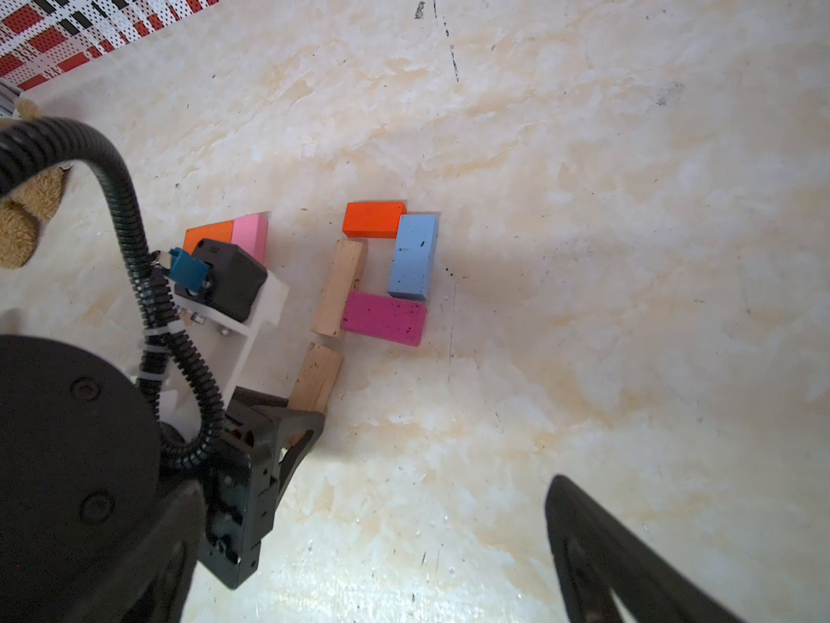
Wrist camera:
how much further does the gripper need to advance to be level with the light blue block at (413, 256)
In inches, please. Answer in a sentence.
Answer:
The gripper's remaining advance to be level with the light blue block at (413, 256) is 7.5 in.
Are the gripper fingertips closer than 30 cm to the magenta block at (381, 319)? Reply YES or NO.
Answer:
YES
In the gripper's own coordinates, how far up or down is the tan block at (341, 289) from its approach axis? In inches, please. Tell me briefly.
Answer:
The gripper should go 1.0 in down.
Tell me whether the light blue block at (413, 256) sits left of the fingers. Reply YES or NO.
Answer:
NO
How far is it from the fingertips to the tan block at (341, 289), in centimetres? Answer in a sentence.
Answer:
The tan block at (341, 289) lies roughly 19.6 cm from the fingertips.
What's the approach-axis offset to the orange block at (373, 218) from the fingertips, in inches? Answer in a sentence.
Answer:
The approach-axis offset between the TCP and the orange block at (373, 218) is 8.9 in.
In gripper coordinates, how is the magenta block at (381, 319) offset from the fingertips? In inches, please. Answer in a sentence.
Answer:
Move the gripper 0.3 in right, 1.4 in down and 6.5 in forward.
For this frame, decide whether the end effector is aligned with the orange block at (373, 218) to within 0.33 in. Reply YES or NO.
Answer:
NO
